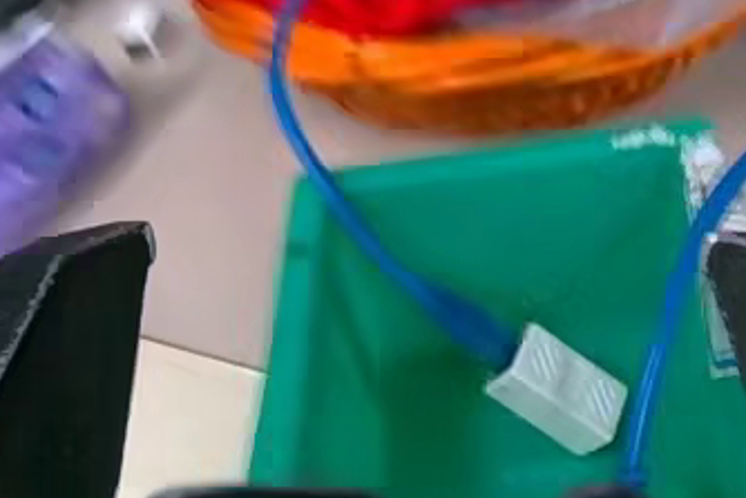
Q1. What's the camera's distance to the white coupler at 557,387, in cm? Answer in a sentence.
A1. The white coupler at 557,387 lies at roughly 23.4 cm from the camera.

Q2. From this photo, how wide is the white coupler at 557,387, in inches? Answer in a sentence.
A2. To grasp the white coupler at 557,387, the gripper must open about 0.9 in.

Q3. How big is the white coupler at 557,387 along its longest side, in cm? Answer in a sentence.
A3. The length of the white coupler at 557,387 is about 3.3 cm.

